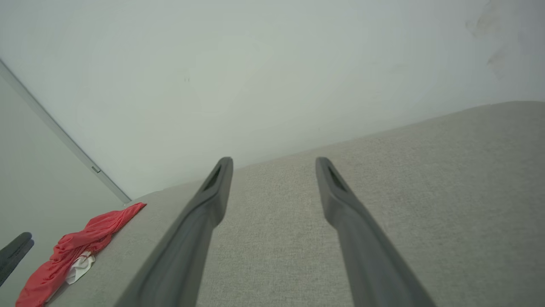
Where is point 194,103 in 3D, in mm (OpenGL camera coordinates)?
(-241, 149, -654)

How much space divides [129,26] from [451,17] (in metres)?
0.808

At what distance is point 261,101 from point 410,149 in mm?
399

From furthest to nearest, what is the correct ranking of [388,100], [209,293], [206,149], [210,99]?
[206,149] → [210,99] → [388,100] → [209,293]

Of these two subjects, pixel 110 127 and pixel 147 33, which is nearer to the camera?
pixel 147 33

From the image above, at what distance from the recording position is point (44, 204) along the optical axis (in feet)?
2.378

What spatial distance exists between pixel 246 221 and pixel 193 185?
0.303 metres

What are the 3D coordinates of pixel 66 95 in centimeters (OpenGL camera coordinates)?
(-76.3, 20.5, -74.0)

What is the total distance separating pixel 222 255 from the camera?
0.302 meters

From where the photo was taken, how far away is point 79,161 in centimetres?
86.3

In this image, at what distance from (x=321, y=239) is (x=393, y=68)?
460 millimetres

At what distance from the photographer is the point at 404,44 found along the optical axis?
0.469 metres

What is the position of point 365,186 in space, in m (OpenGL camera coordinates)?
(0.139, -0.051, -0.302)

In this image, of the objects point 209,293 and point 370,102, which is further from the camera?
point 370,102

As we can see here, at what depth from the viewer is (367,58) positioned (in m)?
0.500

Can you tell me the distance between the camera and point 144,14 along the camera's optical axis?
21.55 inches

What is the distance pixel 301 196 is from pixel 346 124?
33.9 centimetres

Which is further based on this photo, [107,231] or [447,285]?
[107,231]

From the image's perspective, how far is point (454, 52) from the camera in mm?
456

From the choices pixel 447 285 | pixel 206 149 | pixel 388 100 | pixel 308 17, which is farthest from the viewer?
pixel 206 149

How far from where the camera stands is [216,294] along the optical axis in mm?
254

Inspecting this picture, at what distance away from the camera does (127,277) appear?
13.57 inches

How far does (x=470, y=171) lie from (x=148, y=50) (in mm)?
772
